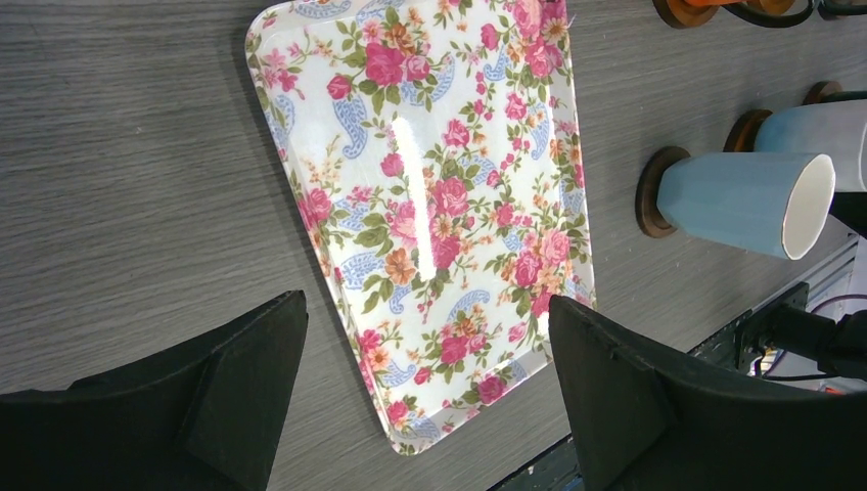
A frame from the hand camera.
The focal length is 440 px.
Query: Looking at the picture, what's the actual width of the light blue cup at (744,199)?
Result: 7.8 cm.
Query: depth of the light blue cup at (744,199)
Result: 34.3 cm.
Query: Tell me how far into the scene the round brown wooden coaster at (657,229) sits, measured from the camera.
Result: 43.4 cm.
